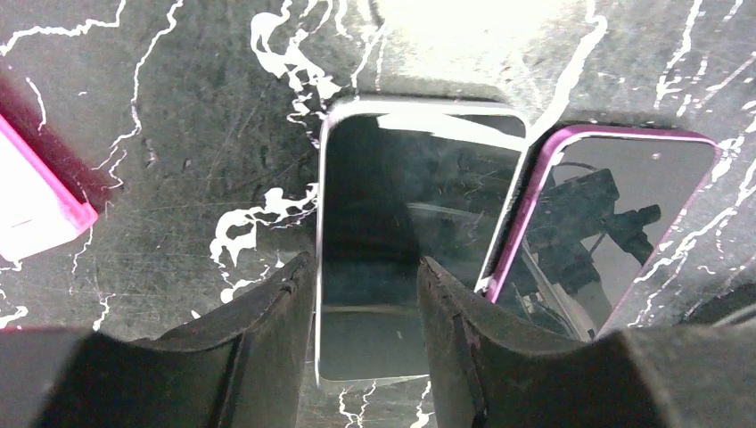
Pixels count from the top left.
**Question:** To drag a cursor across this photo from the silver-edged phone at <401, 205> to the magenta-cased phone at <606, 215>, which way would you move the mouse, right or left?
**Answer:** right

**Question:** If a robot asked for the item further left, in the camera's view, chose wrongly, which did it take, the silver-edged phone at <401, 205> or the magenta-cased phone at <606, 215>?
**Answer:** the magenta-cased phone

